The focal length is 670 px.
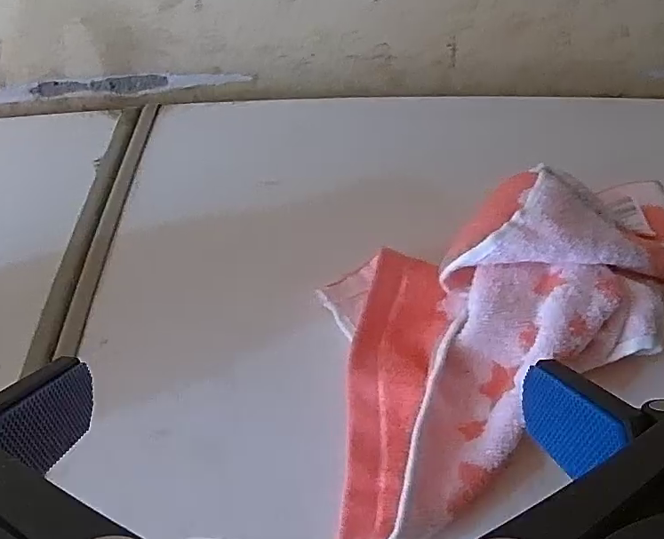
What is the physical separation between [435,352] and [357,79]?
1.109 ft

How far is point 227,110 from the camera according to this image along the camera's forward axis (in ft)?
1.74

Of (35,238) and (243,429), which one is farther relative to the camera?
(35,238)

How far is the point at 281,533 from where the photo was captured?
27.8 centimetres

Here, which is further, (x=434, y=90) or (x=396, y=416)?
(x=434, y=90)

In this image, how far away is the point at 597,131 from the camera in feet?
1.66

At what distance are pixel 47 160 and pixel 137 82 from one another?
0.13 metres

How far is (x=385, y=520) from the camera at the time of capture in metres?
0.27

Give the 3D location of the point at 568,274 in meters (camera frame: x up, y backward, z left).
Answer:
(-0.004, -0.311, -0.114)

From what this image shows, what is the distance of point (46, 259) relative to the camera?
0.40 meters

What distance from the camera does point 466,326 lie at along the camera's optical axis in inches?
12.11

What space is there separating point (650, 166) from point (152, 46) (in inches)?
16.80

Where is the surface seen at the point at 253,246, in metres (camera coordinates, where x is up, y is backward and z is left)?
(0.014, -0.411, 0.048)

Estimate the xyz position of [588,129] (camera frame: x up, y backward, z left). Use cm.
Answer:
(11.0, -51.0, -20.9)

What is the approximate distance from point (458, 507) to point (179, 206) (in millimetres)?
272

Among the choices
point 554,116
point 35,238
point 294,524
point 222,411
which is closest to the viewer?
point 294,524

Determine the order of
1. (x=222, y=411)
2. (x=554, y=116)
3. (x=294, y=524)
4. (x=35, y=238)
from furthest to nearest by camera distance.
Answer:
(x=554, y=116), (x=35, y=238), (x=222, y=411), (x=294, y=524)

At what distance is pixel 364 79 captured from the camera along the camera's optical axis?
0.58 m

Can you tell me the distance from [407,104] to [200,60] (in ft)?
0.61

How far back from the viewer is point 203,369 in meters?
0.34

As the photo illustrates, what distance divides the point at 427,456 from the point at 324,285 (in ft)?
0.45

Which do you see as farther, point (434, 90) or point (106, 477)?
point (434, 90)

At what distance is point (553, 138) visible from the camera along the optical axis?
1.638 feet
